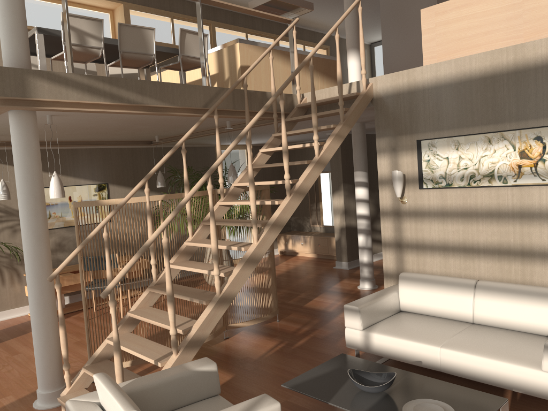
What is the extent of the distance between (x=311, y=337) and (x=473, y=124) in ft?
8.74

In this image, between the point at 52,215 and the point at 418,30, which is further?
the point at 418,30

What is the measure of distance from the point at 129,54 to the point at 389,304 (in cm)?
380

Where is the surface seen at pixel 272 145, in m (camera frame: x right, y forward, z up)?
(-0.01, 5.28, 0.66)

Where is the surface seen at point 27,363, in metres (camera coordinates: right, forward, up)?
(-2.54, 4.88, -1.63)

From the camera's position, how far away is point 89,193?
7491 millimetres

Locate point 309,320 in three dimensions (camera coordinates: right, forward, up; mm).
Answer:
(421, 5618, -1365)

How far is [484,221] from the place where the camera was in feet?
14.2

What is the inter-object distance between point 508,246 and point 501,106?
4.04ft

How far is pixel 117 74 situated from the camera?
662 cm

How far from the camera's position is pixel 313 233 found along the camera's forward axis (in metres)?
9.92

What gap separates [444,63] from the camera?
4.44m

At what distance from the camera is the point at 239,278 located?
3724 millimetres

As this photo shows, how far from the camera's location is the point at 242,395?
383cm

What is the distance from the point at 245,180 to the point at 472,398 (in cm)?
296

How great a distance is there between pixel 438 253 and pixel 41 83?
3.85 metres

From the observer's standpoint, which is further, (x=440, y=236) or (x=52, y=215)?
(x=52, y=215)

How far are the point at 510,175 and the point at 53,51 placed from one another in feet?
16.9

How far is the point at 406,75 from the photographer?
15.5 feet

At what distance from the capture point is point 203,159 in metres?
9.04

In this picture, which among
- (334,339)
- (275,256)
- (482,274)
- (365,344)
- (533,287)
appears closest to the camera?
(533,287)

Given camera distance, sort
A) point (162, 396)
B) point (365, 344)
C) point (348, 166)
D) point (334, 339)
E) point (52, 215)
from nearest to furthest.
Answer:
point (162, 396)
point (365, 344)
point (334, 339)
point (52, 215)
point (348, 166)

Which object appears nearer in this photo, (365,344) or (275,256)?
(365,344)
